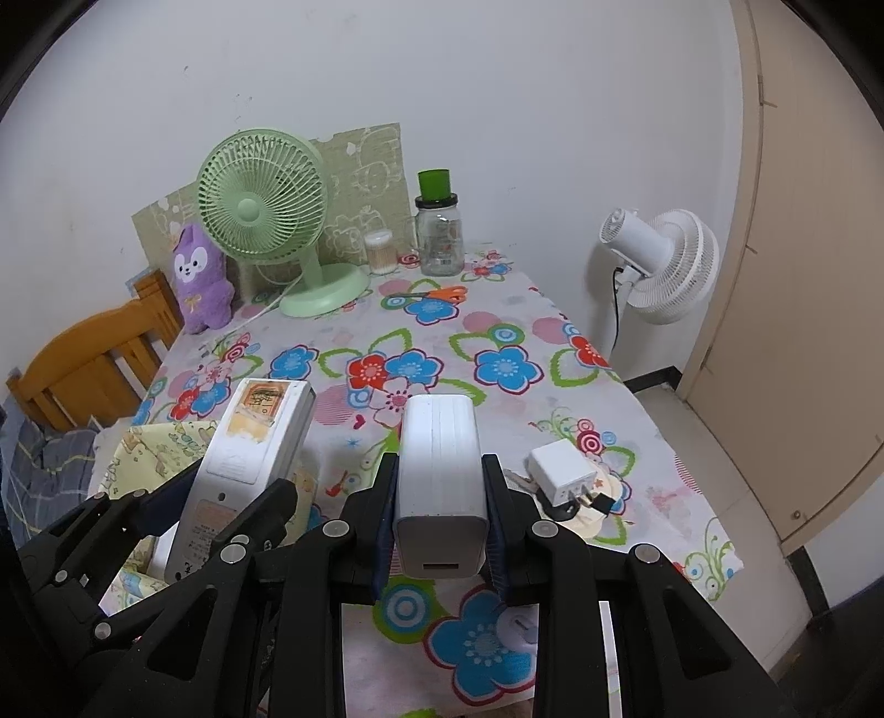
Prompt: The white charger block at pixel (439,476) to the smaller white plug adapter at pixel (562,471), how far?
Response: 18 cm

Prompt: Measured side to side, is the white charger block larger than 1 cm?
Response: yes

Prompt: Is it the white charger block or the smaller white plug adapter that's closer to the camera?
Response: the white charger block

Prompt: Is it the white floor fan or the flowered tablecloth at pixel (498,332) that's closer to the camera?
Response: the flowered tablecloth

